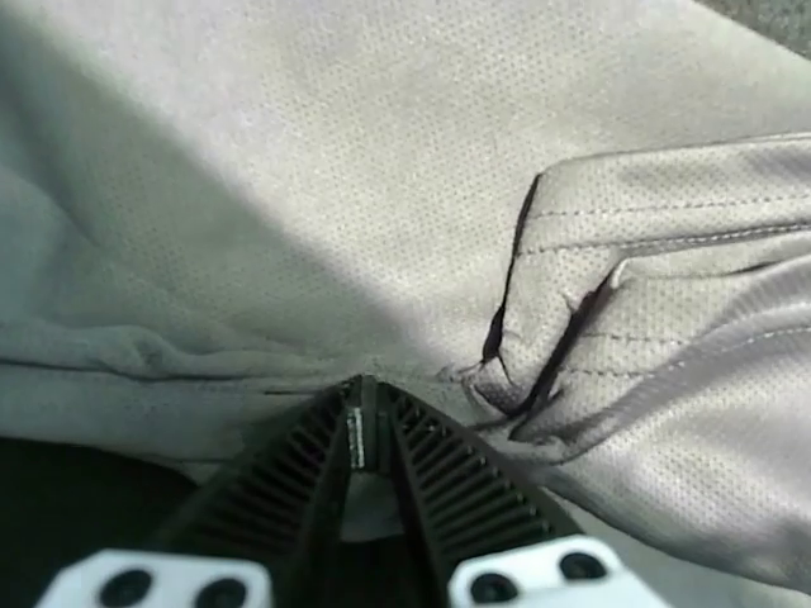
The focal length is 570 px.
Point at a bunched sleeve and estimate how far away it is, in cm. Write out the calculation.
Position in the image: (672, 343)
Opposite edges: (637, 152), (637, 536)
Apparent span = 536 - 152 = 384 px
Actual span: about 8.5 cm
Depth = focal length * actual span / apparent span = 570 * 8.5 / 384 = 12.6 cm
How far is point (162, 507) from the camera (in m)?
0.136
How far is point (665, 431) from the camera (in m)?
0.126
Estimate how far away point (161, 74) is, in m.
0.121
